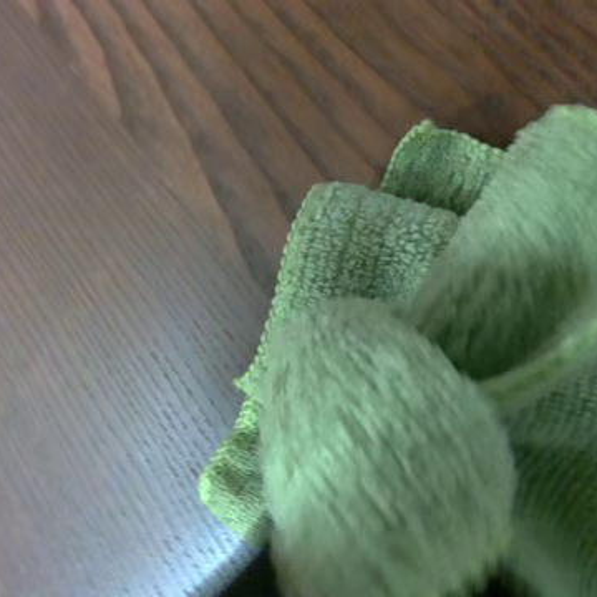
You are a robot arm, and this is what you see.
How far am I from the cloth seen at (569,380), measured at the fingertips? Tell me briefly. 0.046 m away.
